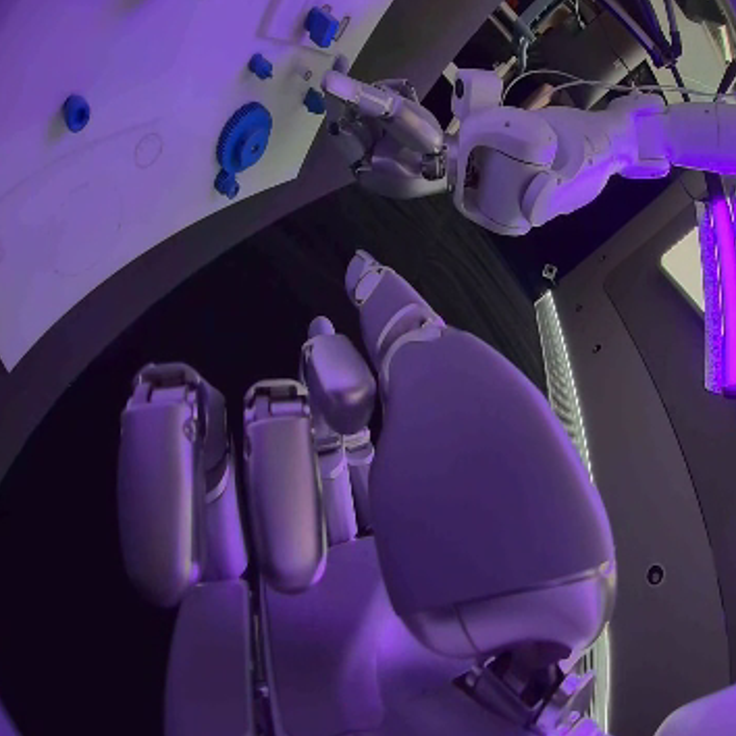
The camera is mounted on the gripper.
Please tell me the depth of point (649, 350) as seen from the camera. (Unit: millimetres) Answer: 1265 millimetres
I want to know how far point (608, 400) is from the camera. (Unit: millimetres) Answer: 1414 millimetres
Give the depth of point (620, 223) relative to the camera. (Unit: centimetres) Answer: 191.3 centimetres
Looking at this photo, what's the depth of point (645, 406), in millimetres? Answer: 1156 millimetres
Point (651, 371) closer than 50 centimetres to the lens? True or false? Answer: false
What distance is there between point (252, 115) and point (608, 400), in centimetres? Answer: 210.2 centimetres
